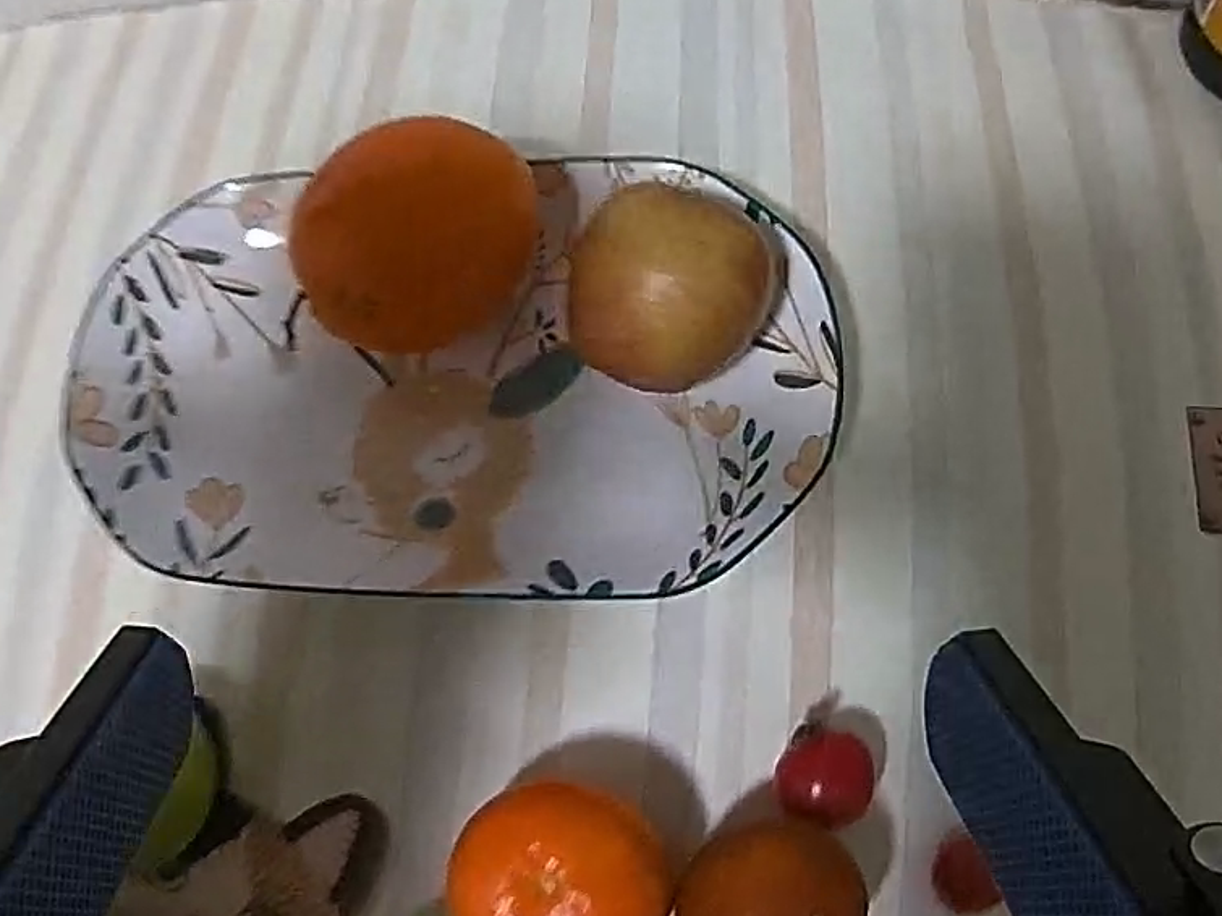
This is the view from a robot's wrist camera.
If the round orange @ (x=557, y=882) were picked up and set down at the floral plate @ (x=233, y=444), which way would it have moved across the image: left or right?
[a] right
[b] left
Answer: b
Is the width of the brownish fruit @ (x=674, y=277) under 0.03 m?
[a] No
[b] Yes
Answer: a
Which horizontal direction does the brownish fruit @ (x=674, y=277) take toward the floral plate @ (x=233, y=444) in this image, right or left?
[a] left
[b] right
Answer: a
